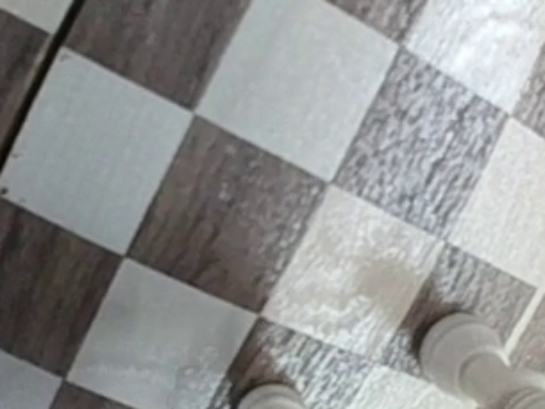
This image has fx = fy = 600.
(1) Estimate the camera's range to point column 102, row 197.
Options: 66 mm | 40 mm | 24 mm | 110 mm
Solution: 110 mm
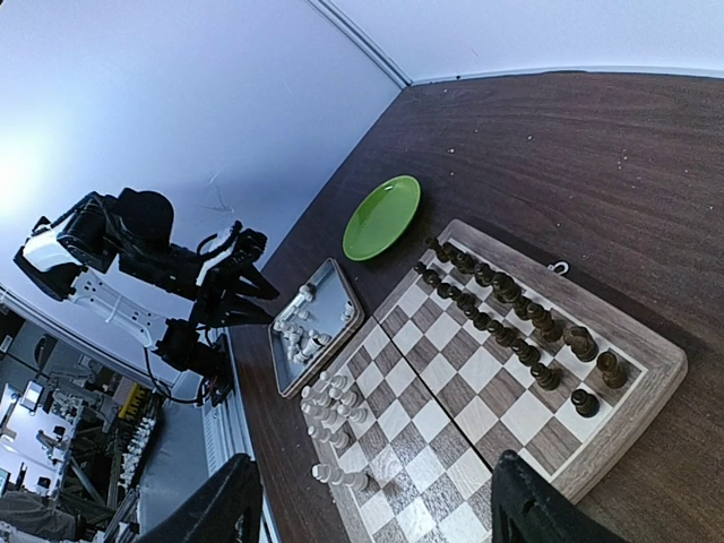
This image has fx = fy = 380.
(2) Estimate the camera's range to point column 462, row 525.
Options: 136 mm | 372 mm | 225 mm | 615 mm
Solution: 225 mm
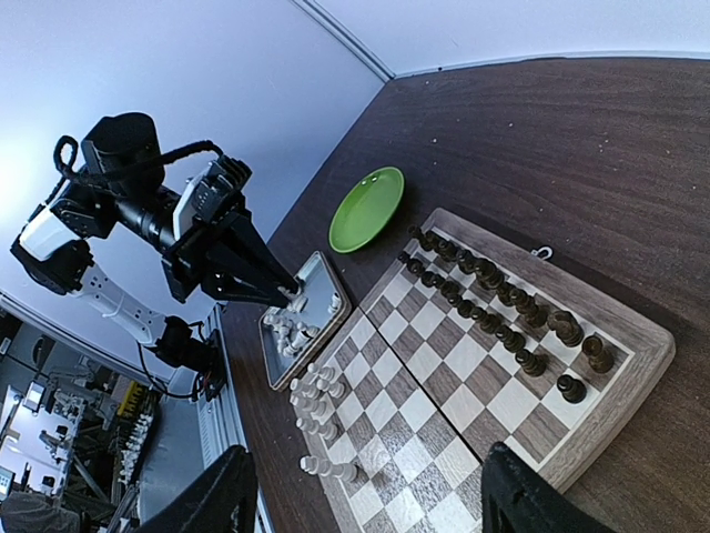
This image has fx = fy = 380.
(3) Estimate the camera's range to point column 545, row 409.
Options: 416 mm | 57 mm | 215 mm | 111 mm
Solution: 215 mm
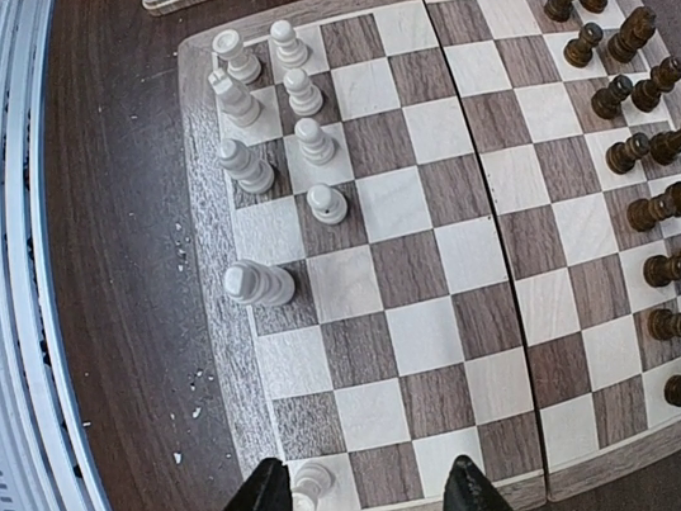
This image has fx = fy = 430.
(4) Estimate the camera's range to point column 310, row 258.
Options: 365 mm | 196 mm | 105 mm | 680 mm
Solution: 196 mm
